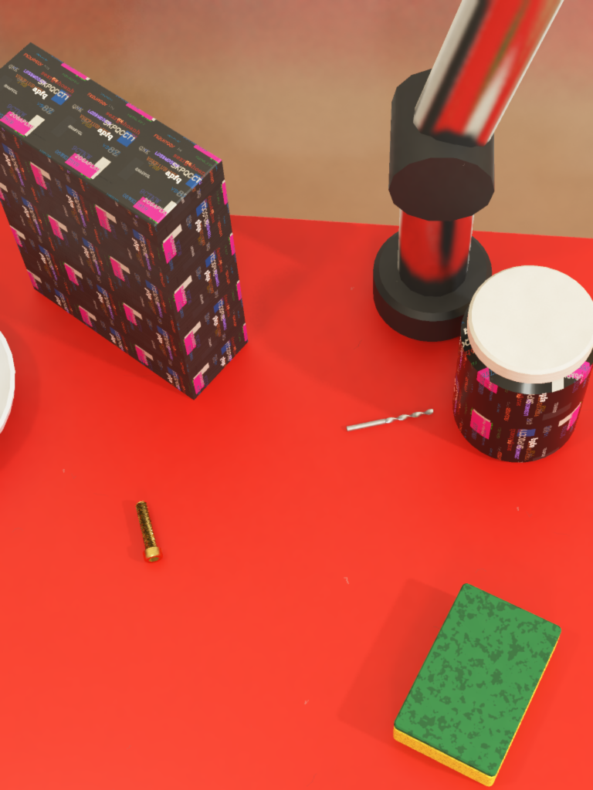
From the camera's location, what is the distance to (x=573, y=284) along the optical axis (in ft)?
2.75

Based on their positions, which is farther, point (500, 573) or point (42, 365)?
point (42, 365)

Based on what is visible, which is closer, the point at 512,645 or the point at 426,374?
the point at 512,645

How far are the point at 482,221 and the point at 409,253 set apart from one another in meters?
0.29

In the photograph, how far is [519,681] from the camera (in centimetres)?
81.2

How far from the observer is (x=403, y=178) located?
31.95 inches

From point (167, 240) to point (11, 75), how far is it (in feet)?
0.48

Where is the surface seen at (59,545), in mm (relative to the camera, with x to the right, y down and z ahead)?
(-155, 98, 900)

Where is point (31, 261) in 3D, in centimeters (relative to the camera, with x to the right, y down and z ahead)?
(-18.4, -9.3, 95.7)

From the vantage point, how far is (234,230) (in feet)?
3.33

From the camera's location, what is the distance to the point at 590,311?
2.720ft

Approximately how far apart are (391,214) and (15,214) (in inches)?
15.25

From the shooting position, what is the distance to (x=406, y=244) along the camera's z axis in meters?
0.90

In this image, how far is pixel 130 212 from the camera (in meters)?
0.78

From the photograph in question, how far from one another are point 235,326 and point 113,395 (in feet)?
0.32

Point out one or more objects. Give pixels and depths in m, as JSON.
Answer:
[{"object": "bolt", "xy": [147, 534], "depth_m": 0.891}]

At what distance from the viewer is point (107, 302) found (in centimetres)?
91.4
